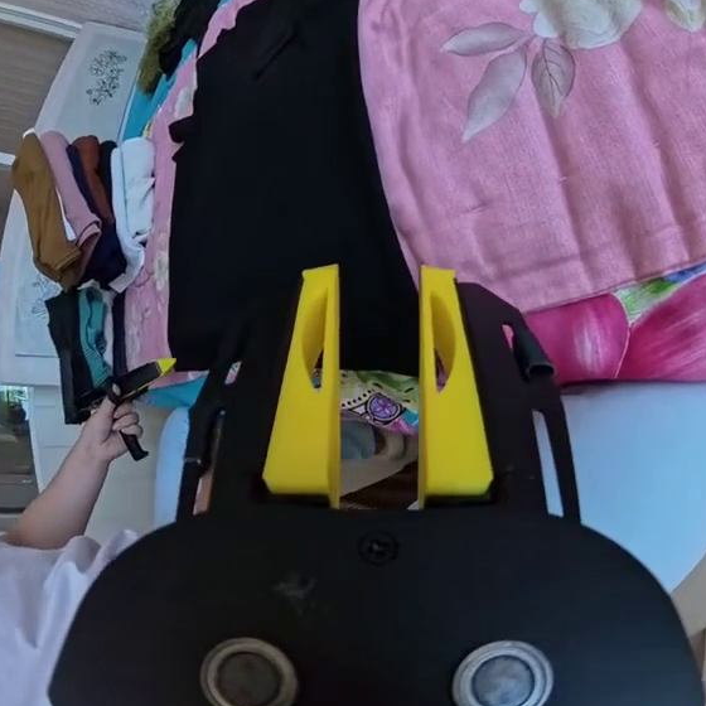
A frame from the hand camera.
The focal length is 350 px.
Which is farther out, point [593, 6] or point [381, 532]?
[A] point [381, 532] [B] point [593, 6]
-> B
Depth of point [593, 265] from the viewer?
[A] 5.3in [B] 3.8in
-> A
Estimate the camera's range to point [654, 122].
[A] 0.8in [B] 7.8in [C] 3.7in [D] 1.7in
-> C
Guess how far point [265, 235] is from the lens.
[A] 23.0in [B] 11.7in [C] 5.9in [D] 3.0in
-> B
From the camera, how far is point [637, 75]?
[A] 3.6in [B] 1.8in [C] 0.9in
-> A
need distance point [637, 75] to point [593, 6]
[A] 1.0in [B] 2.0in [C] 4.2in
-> B
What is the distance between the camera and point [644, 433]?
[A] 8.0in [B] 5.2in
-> B
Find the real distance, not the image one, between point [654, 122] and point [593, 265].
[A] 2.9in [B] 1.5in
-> A
